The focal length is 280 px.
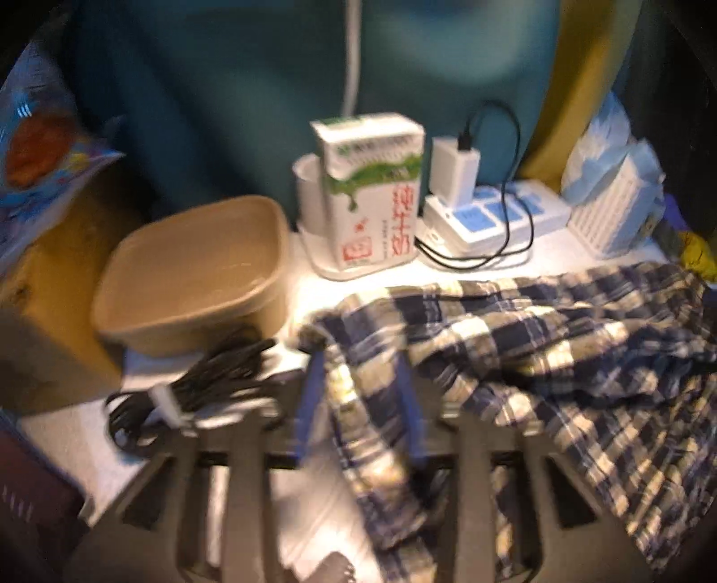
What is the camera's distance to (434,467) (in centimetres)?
6.5

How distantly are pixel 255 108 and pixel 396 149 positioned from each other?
0.110m

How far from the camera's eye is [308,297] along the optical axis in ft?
0.751

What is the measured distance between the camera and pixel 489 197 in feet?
0.916

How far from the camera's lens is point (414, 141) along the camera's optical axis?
154 mm

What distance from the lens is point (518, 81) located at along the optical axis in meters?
0.146

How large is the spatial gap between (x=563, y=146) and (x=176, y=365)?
1.479 feet

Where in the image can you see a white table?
(67, 444)

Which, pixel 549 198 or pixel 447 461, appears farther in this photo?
pixel 549 198

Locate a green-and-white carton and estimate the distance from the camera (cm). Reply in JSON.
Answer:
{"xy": [372, 188], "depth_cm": 17.0}

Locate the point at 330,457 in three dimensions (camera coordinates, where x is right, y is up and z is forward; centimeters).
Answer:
(-1.7, -10.6, 14.9)

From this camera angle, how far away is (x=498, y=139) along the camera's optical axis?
0.211 meters

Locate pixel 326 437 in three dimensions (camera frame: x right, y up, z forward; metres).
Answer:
(-0.020, -0.095, 0.156)

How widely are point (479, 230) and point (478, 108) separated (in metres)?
0.116

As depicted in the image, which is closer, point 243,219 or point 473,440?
point 473,440

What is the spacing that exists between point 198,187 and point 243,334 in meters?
0.147

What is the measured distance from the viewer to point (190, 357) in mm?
191

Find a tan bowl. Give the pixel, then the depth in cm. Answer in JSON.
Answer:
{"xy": [193, 273], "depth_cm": 22.0}

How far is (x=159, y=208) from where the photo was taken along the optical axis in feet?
0.728

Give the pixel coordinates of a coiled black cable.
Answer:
(188, 395)
